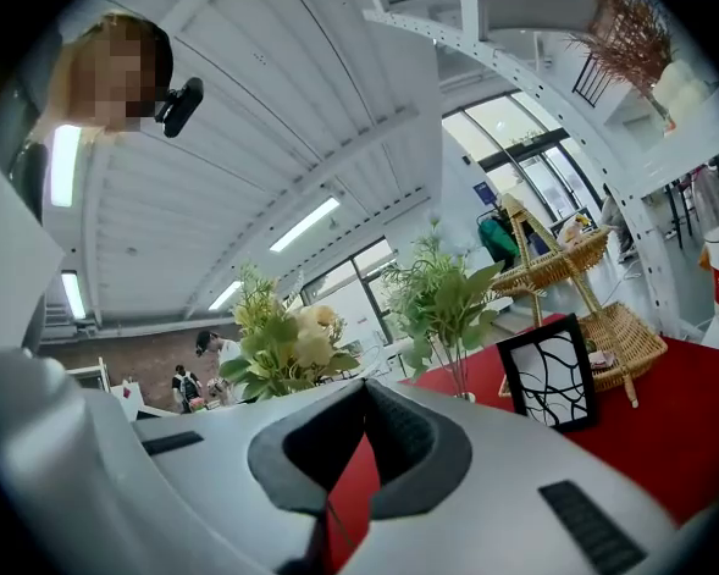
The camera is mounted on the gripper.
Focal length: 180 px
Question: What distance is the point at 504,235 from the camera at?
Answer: 2.49 m

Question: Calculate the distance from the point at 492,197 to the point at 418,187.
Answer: 1.44 m

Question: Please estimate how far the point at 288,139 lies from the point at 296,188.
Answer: 0.64 m

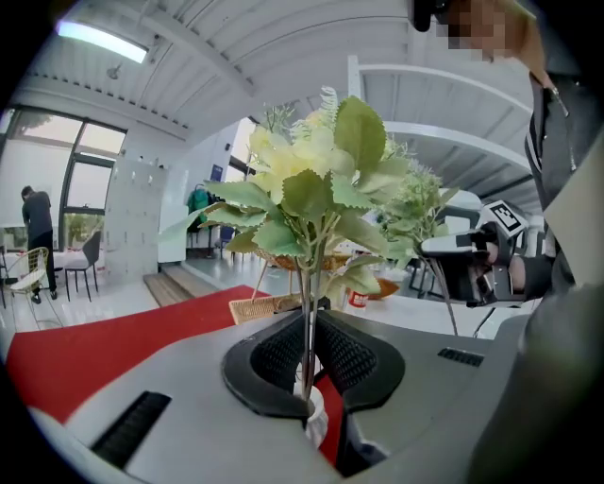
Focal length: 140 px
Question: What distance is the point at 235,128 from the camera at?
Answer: 2.98 m

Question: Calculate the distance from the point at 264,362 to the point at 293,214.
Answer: 0.09 m

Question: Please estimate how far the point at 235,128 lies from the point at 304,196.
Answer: 4.55 m

